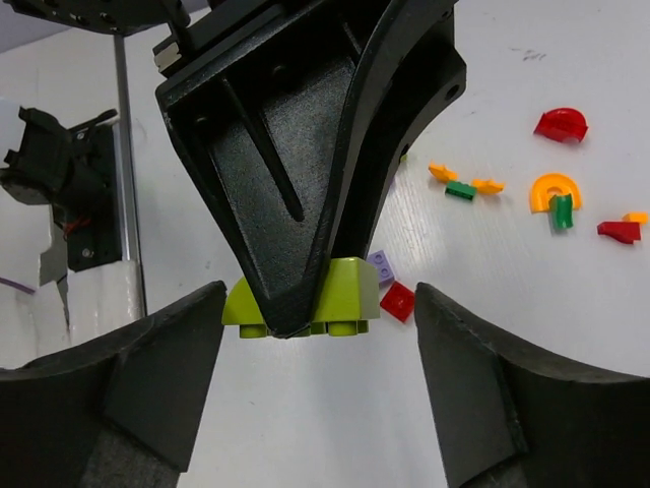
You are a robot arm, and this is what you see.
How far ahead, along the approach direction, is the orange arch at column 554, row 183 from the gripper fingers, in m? Roughly 0.237 meters.
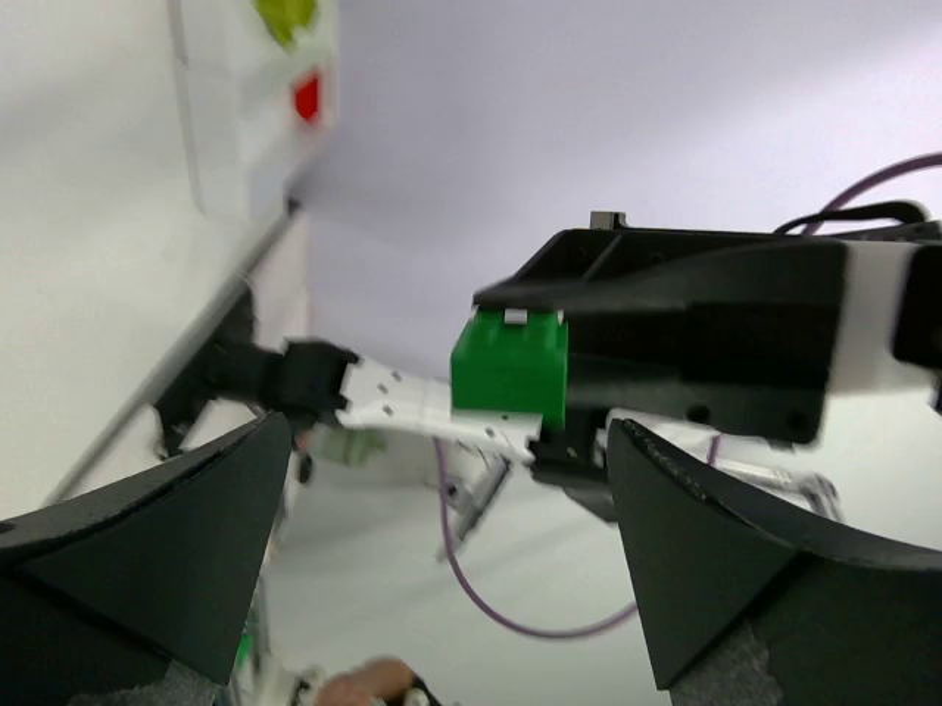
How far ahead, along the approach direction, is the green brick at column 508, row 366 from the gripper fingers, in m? Roughly 0.017 meters.
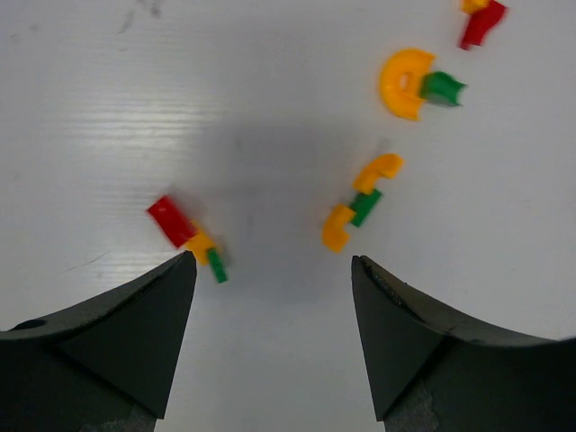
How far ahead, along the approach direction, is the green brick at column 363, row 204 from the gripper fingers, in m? Roughly 0.093 meters.
